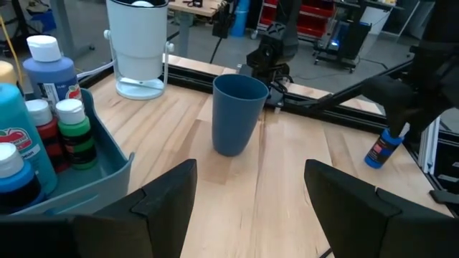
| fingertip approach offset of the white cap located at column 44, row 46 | 18cm |
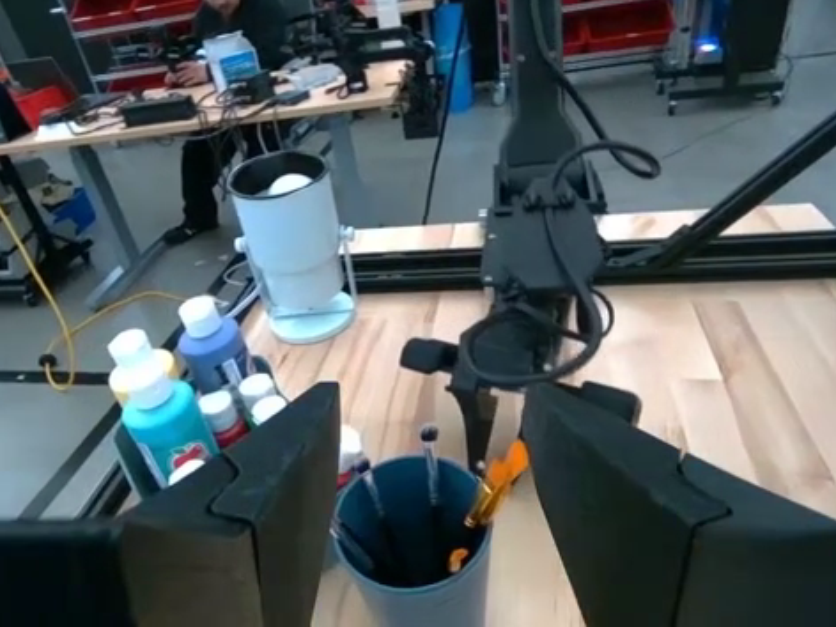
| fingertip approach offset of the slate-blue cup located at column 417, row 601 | 12cm |
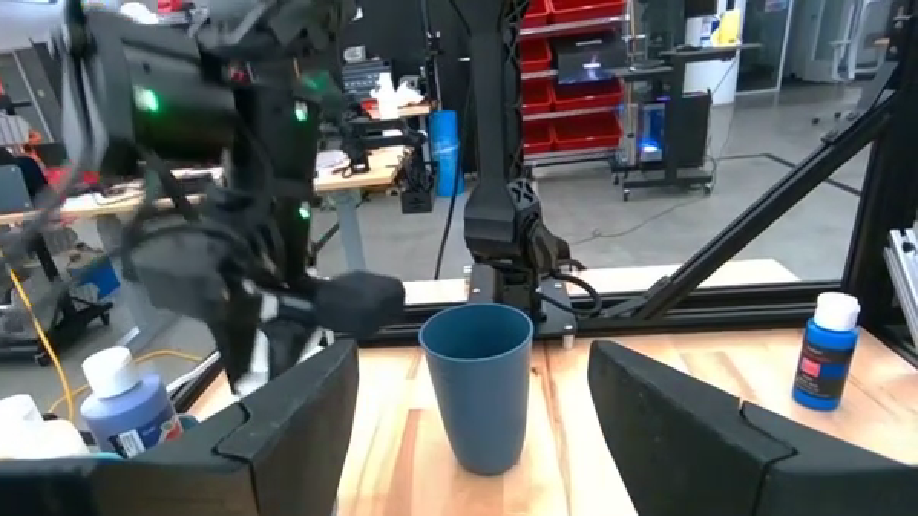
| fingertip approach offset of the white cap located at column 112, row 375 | 17cm |
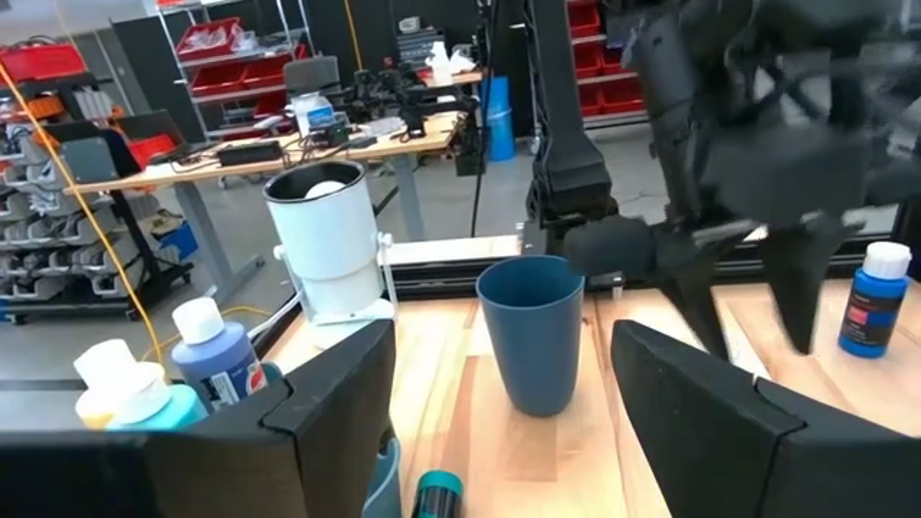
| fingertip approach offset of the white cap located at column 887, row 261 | 26cm |
